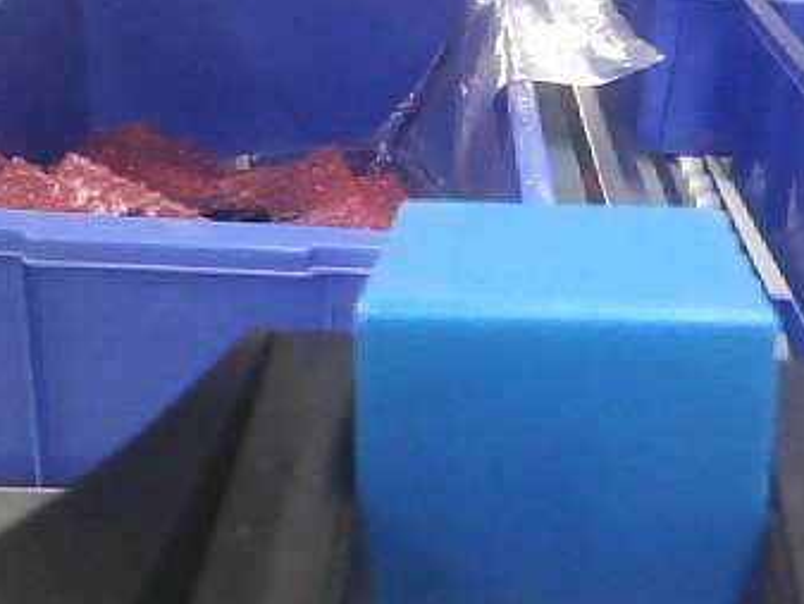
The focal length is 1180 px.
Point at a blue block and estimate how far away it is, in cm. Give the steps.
Pixel: (566, 418)
Edge pixels: (355, 444), (770, 455)
Apparent size = √((770 − 355)² + (455 − 444)²) = 415 px
Real size ≈ 3.3 cm
Depth = focal length × real size / apparent size = 1180 × 3.3 / 415 = 9.4 cm
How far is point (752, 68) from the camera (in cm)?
101.9
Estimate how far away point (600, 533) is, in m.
0.098
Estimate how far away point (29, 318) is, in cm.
53.9
